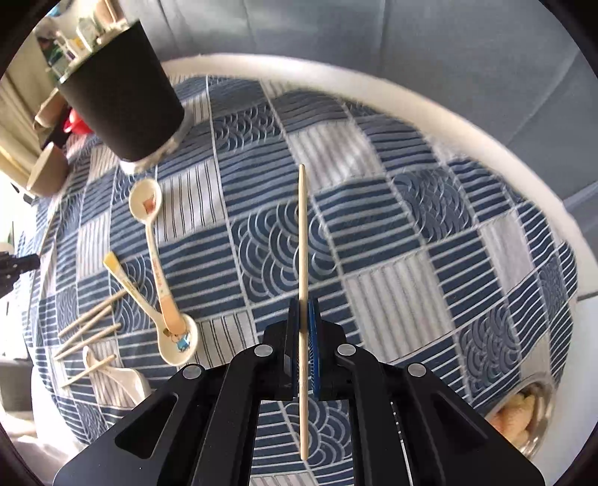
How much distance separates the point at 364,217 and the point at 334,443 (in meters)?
0.184

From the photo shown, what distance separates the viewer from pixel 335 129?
0.694 feet

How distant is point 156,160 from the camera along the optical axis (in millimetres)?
217

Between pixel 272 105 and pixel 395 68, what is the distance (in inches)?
6.40

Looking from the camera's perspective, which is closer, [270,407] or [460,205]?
[270,407]

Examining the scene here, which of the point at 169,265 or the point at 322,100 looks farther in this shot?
the point at 322,100

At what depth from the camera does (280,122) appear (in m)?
0.220

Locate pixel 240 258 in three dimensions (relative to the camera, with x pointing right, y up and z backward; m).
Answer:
(-0.045, -0.008, -0.177)

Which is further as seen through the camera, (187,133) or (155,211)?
(187,133)

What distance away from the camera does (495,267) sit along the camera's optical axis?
0.157 meters

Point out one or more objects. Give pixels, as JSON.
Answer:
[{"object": "dark cylindrical holder", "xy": [123, 93]}]

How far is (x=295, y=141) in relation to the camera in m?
0.210

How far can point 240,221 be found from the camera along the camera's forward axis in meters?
0.187

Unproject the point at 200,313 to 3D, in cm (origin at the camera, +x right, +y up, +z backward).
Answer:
(-7.7, -5.1, -16.6)

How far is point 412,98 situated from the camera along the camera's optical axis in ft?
0.726

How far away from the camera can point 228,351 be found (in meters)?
0.156

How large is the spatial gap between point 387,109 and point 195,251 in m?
0.258

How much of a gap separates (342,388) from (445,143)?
26.2 centimetres
